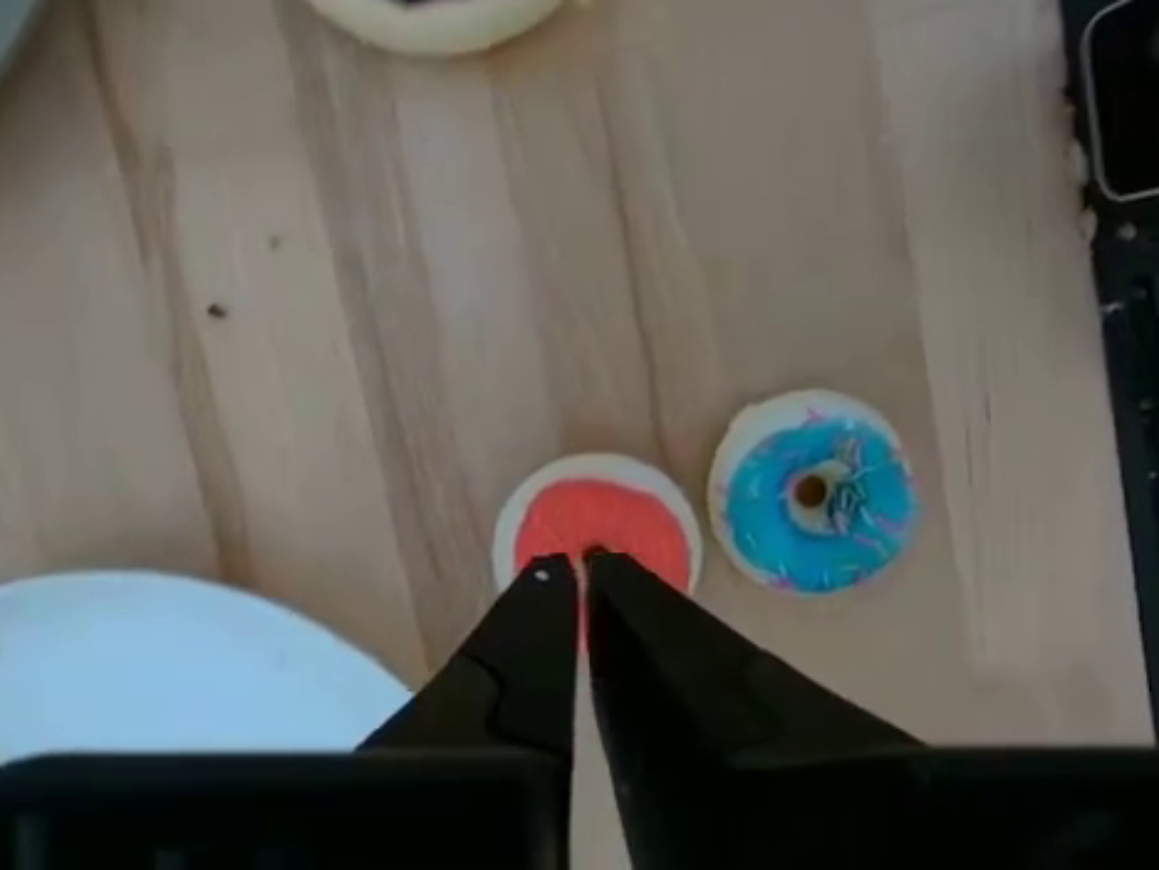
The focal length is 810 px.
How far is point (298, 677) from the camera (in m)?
0.206
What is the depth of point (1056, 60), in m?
0.191
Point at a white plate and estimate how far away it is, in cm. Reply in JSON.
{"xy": [80, 660], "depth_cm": 20.5}
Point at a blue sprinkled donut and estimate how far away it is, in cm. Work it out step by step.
Position in the image: (813, 482)
Edges: (711, 493), (915, 493)
Size in the image = 915 - 711 = 204 px
Actual size ≈ 4.7 cm
Distance = focal length * actual size / size in the image = 810 * 4.7 / 204 = 18.7 cm
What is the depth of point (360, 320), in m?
0.202
